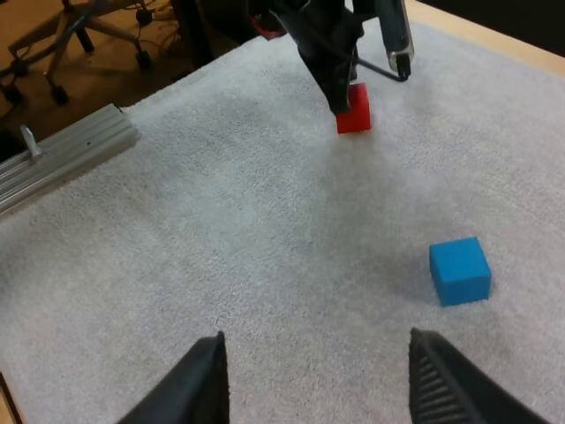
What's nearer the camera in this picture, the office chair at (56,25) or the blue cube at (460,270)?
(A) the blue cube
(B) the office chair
A
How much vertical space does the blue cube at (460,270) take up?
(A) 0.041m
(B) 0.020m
A
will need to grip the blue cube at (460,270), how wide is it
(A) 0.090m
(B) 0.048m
B
